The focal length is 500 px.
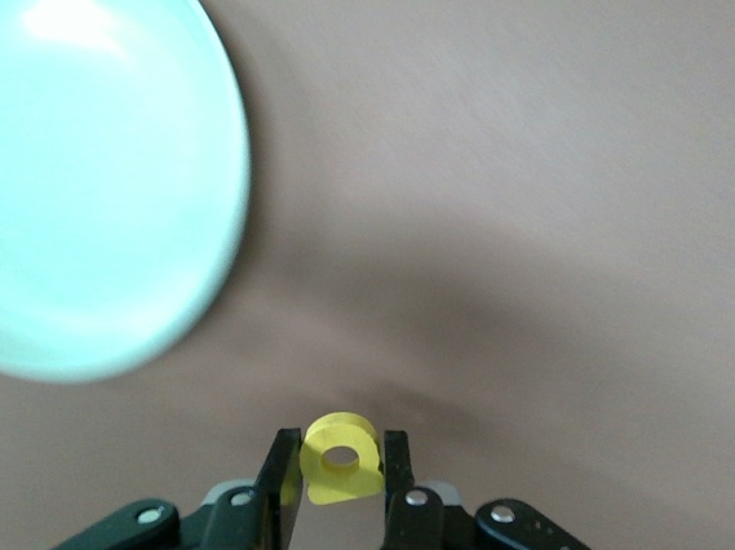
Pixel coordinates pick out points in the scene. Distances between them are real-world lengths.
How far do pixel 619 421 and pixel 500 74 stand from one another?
6.14 inches

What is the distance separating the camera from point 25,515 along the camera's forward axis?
0.900 ft

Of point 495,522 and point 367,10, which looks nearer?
point 495,522

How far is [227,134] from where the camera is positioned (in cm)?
20.7

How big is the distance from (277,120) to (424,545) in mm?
178

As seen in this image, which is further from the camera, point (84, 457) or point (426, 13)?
point (84, 457)

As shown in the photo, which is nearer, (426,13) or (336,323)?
(426,13)

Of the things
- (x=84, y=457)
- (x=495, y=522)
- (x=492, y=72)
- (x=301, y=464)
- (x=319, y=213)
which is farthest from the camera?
(x=84, y=457)

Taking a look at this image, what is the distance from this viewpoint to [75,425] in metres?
0.260

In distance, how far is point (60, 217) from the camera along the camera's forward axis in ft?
0.764

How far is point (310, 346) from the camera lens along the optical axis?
0.232 meters

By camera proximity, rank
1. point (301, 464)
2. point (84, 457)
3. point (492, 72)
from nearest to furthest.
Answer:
point (301, 464) < point (492, 72) < point (84, 457)

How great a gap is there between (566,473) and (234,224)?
0.599 ft

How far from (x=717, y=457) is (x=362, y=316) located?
0.164 m

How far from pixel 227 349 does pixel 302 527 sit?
97 mm

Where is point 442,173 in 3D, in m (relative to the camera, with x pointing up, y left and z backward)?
(0.043, -0.031, -0.210)

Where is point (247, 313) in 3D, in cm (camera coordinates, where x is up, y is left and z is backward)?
(-1.8, 5.6, -23.5)

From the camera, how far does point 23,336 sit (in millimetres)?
231

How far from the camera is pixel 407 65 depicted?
20.4cm

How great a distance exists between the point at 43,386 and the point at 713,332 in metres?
0.317

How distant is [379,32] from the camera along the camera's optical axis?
8.03 inches

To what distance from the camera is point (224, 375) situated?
0.242 metres

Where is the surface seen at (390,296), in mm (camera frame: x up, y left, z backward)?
(-9, -10, -222)
